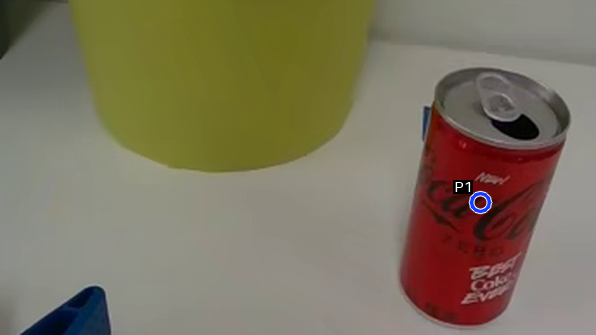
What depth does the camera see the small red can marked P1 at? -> approx. 0.255 m
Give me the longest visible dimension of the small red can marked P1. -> approx. 0.112 m
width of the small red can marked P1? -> approx. 0.050 m
